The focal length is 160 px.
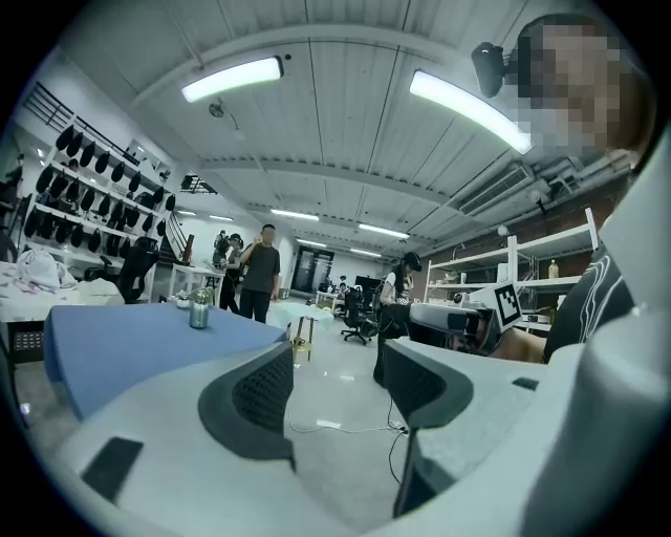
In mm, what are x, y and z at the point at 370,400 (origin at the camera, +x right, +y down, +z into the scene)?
(333, 1406, 1333)

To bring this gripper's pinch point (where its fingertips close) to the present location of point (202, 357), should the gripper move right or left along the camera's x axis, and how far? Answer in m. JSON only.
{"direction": "left", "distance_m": 0.399}

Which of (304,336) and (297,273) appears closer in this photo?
(304,336)

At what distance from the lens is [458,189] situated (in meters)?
2.018

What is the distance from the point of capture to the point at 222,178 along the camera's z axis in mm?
3012

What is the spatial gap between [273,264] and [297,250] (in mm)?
3340

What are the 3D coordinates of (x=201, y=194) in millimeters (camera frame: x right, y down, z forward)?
(-4792, -2482, 4244)

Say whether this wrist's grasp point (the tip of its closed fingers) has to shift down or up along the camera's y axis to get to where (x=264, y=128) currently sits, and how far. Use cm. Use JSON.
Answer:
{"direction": "up", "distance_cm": 191.4}

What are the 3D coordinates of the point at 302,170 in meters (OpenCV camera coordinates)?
(-0.581, -1.529, 2.292)

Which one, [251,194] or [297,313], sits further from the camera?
[251,194]

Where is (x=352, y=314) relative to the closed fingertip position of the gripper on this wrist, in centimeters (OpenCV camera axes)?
(28.1, 94.0, 300.4)

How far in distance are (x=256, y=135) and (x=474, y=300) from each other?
286.6cm

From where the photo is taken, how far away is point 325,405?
3.841 feet

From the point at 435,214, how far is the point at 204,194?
272.41 inches

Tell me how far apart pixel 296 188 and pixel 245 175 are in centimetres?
114.9

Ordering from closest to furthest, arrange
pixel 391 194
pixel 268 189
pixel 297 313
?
1. pixel 297 313
2. pixel 391 194
3. pixel 268 189

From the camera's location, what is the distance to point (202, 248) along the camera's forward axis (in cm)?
458.6

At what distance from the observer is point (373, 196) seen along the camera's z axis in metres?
2.933

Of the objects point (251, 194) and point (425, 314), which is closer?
point (425, 314)

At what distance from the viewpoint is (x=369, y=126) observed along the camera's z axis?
1.456m

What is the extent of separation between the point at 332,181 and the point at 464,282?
2.906m

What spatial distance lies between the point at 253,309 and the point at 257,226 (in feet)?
13.314

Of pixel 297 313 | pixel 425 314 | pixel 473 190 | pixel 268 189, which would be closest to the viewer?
pixel 425 314

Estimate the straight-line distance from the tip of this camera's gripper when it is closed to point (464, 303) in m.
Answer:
0.199

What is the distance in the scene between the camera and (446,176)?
1.871m

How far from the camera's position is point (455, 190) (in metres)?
2.063

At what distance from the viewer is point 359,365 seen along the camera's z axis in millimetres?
2068
